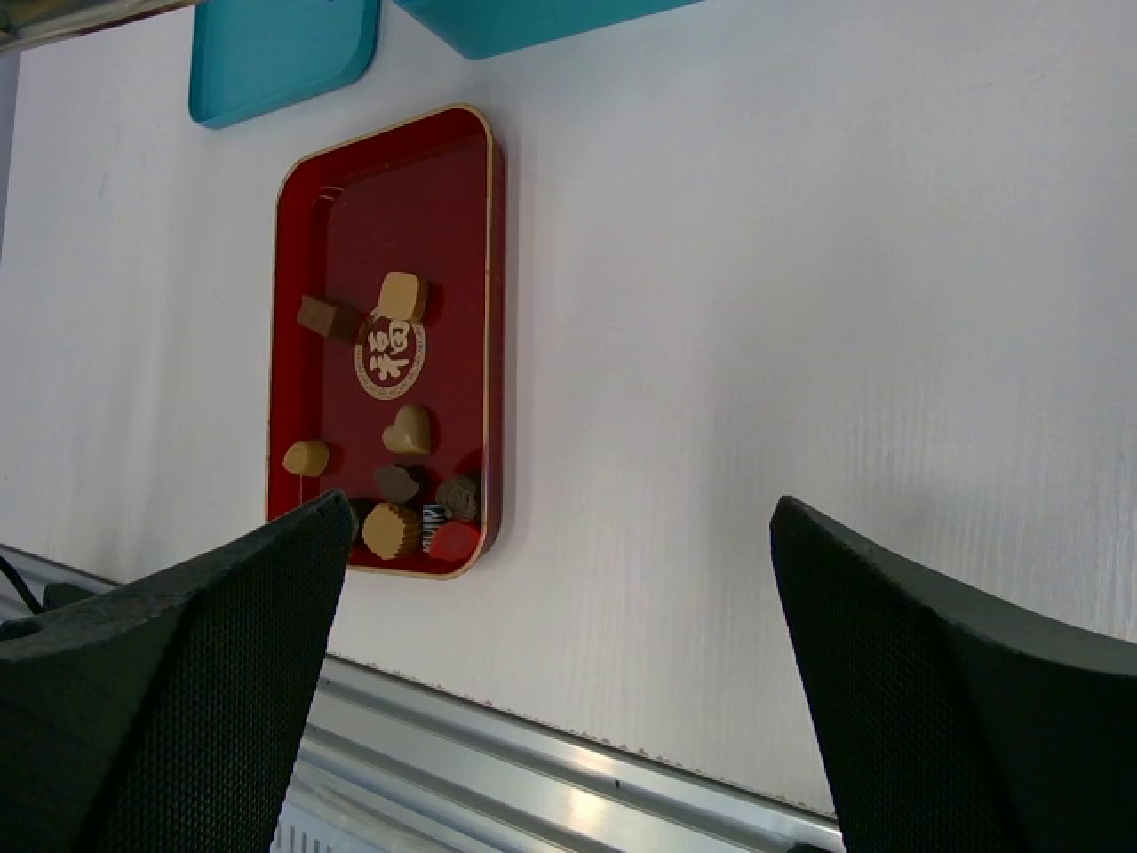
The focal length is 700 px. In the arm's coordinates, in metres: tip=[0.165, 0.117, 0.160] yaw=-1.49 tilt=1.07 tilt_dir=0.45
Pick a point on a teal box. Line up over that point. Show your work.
Teal box: pixel (480, 27)
Where the gripper would land: (769, 499)
Error right in the image ≈ -0.130 m
Error up in the image ≈ 0.229 m
Image right, in the arm's axes = (cos(yaw), sin(yaw)) = (cos(-1.49), sin(-1.49)) = (0.081, -0.997)
Image up, in the arm's axes = (-sin(yaw), cos(yaw)) = (0.997, 0.081)
Move = error right * image right + error up * image up = -0.130 * (0.081, -0.997) + 0.229 * (0.997, 0.081) = (0.218, 0.148) m
Target = tip + move = (0.165, 0.117) + (0.218, 0.148) = (0.383, 0.265) m
Length of the move = sqrt(0.218^2 + 0.148^2) = 0.263 m
Lined up already (within 0.02 m)? 0.263 >= 0.02, so no
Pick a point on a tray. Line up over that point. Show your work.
Tray: pixel (409, 196)
Where the gripper would land: (769, 499)
Error right in the image ≈ -0.199 m
Error up in the image ≈ 0.167 m
Image right, in the arm's axes = (cos(yaw), sin(yaw)) = (cos(-1.49), sin(-1.49)) = (0.081, -0.997)
Image up, in the arm's axes = (-sin(yaw), cos(yaw)) = (0.997, 0.081)
Move = error right * image right + error up * image up = -0.199 * (0.081, -0.997) + 0.167 * (0.997, 0.081) = (0.150, 0.212) m
Target = tip + move = (0.165, 0.117) + (0.150, 0.212) = (0.315, 0.329) m
Length of the move = sqrt(0.150^2 + 0.212^2) = 0.260 m
Lined up already (within 0.02 m)? 0.260 >= 0.02, so no
